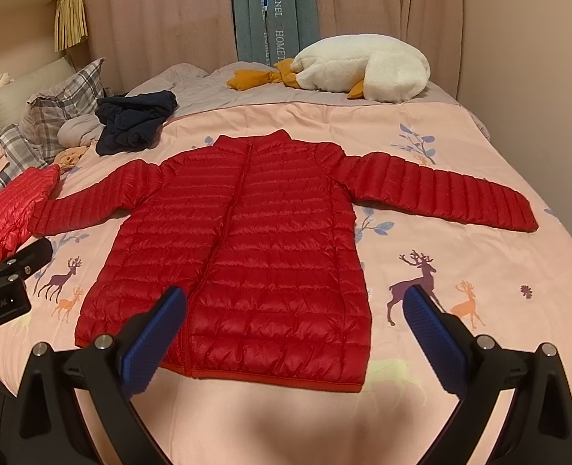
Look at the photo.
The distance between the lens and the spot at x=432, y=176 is 0.47 m.
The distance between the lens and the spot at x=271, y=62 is 1.27 m.
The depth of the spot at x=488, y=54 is 0.80 m.
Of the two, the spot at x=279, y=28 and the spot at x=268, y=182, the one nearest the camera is the spot at x=268, y=182.
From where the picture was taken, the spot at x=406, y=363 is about 0.25 m away.
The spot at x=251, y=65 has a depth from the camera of 1.20 m.
